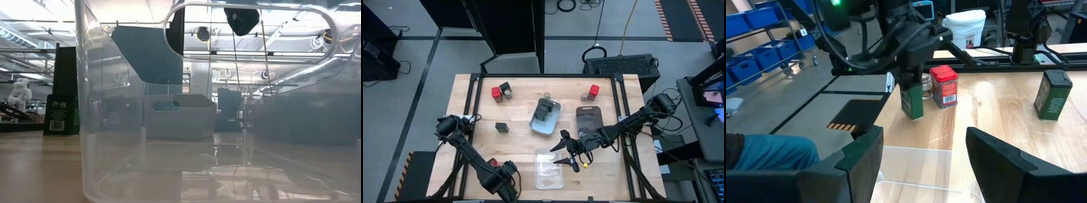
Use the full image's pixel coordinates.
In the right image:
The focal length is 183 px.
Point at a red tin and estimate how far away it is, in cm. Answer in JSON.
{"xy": [945, 85], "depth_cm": 39.7}
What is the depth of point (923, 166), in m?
0.319
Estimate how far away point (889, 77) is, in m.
0.541
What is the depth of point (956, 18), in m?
2.109
